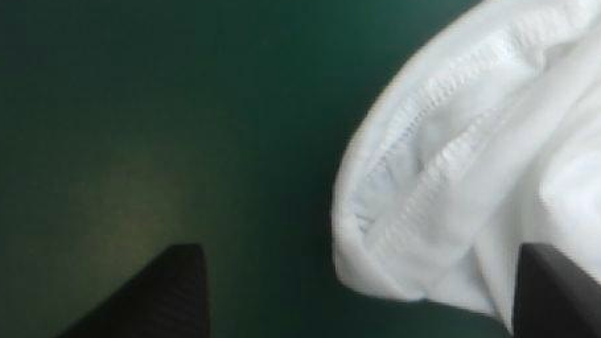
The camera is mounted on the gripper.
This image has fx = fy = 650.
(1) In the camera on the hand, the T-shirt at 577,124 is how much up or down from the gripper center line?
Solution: 14 millimetres up
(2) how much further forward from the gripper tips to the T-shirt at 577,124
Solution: around 47 millimetres
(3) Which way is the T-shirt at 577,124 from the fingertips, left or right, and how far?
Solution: 52 millimetres to the right
